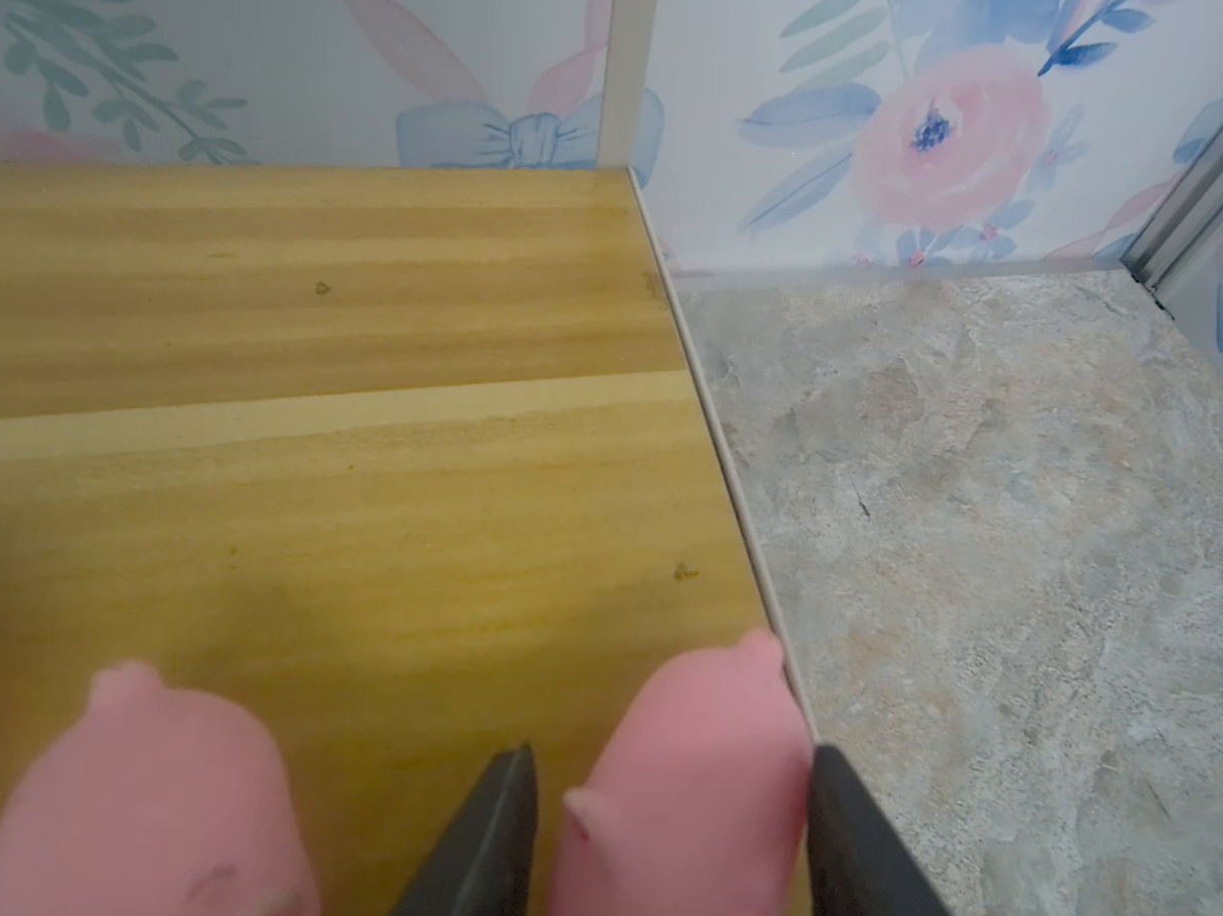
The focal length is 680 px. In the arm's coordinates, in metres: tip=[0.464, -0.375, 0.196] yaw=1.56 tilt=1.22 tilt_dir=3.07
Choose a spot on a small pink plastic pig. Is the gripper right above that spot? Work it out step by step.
Small pink plastic pig: at (689, 805)
Going straight down, the gripper lands at: (672, 772)
Offset right in the picture ≈ 0.000 m
Offset up in the picture ≈ -0.007 m
Picture right, in the arm's axes = (cos(yaw), sin(yaw)) = (cos(1.56), sin(1.56)) = (0.011, 1.000)
Picture up, in the arm's axes = (-sin(yaw), cos(yaw)) = (-1.000, 0.011)
Move = offset right * picture right + offset up * picture up = 0.000 * (0.011, 1.000) + (-0.007) * (-1.000, 0.011) = (0.007, 0.000) m
Target = tip + move = (0.464, -0.375) + (0.007, 0.000) = (0.471, -0.375) m
Distance to move = sqrt(0.007^2 + 0.000^2) = 0.007 m
Lined up (within 0.02 m)? 0.007 < 0.02, so yes
